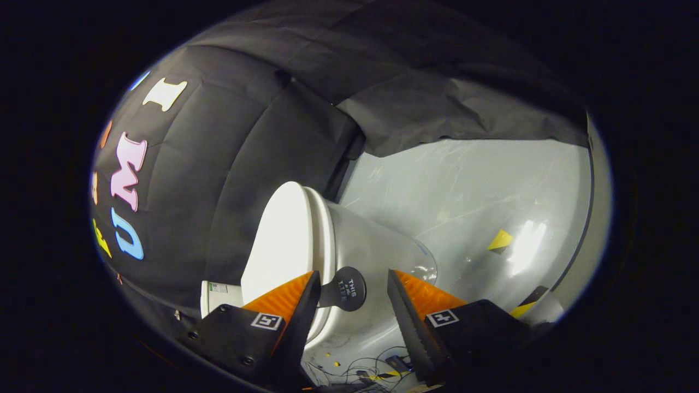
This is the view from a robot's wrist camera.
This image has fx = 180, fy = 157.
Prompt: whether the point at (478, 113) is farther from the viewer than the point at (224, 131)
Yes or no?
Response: No

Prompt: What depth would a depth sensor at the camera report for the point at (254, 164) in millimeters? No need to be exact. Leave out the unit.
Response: 589

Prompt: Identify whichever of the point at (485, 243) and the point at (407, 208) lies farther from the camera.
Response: point at (407, 208)

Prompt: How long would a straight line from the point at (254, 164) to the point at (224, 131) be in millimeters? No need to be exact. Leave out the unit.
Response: 199

